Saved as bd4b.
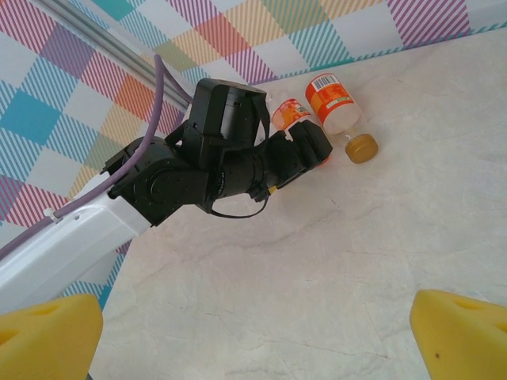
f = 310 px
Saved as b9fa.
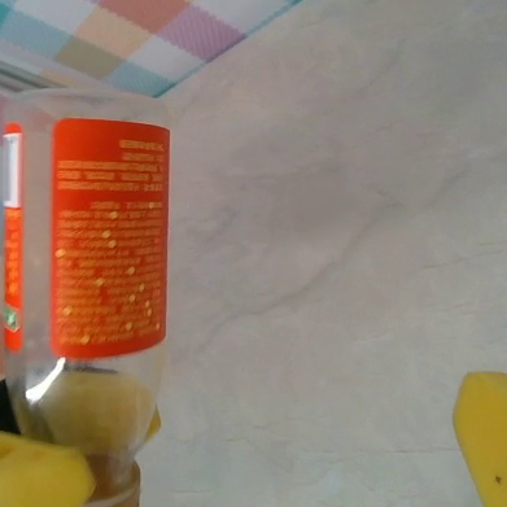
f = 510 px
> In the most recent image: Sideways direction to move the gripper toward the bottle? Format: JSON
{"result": "left"}
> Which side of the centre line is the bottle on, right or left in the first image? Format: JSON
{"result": "right"}
